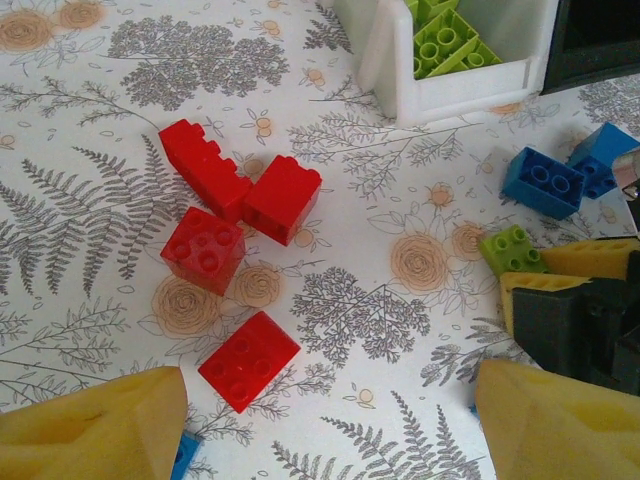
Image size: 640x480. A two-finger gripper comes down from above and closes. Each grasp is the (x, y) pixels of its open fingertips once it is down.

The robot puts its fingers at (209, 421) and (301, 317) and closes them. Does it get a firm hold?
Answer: Yes

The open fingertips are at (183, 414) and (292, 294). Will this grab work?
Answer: Yes

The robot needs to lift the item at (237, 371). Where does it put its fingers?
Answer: [[218, 326], [286, 395]]

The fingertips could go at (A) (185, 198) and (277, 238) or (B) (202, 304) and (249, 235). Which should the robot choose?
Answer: B

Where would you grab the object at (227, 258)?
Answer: [[180, 318], [236, 208]]

